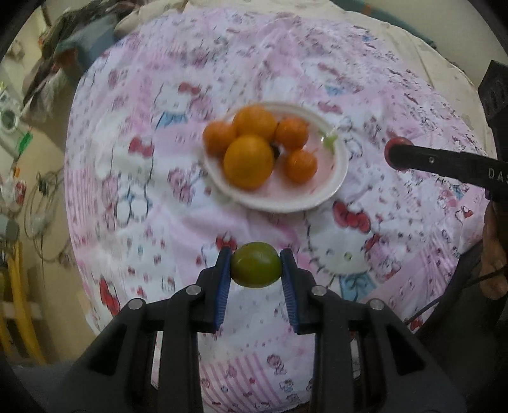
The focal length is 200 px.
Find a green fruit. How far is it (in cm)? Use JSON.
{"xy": [256, 264], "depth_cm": 10.5}
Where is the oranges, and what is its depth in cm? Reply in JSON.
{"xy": [248, 160], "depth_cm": 21.0}
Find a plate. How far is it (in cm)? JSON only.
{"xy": [337, 186], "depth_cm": 22.6}
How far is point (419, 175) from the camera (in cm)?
26.2
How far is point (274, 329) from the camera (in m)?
0.17
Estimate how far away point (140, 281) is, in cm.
17.6
